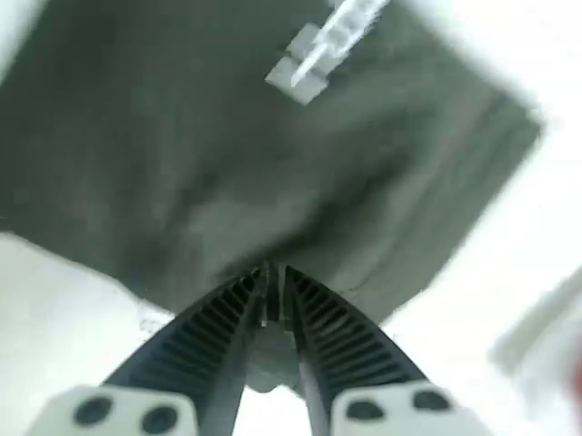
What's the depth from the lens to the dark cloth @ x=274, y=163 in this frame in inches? 6.5 inches.
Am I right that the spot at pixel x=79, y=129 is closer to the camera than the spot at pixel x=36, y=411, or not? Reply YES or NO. YES.
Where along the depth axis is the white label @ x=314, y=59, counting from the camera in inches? 6.1 inches.
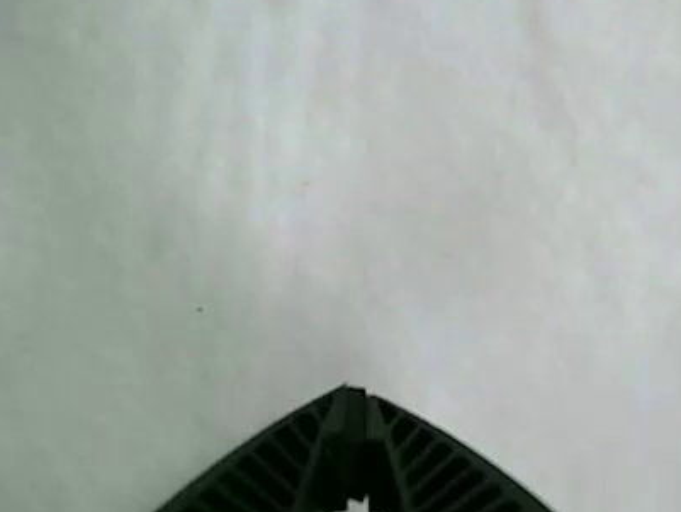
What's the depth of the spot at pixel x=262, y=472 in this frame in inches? 4.2 inches.
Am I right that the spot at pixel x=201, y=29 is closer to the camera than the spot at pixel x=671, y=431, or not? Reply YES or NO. NO.
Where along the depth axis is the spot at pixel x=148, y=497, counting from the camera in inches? 5.7 inches.
